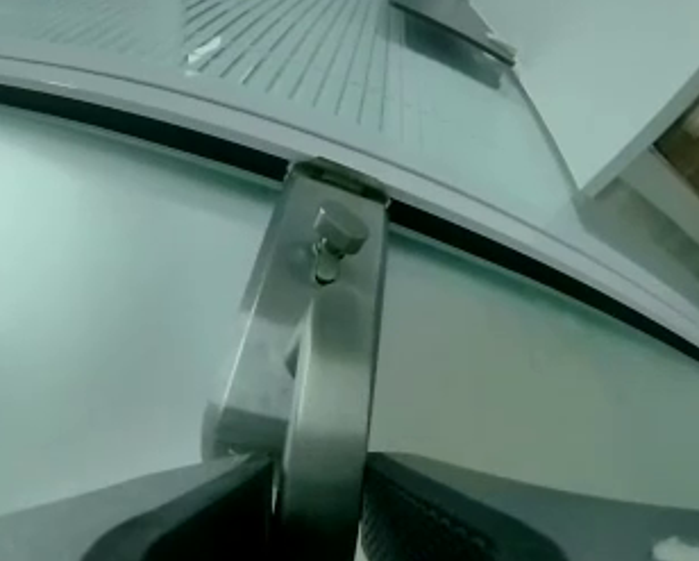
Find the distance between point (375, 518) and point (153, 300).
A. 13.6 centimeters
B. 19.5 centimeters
A.

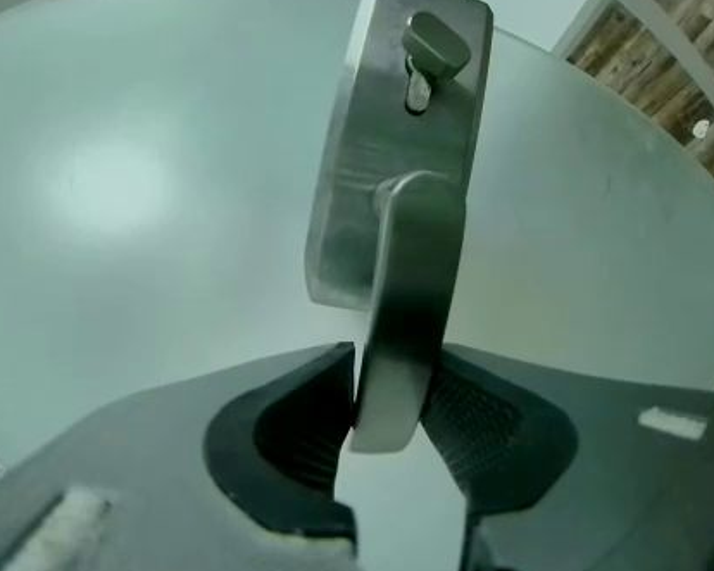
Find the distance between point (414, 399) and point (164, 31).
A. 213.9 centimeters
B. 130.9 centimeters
B.

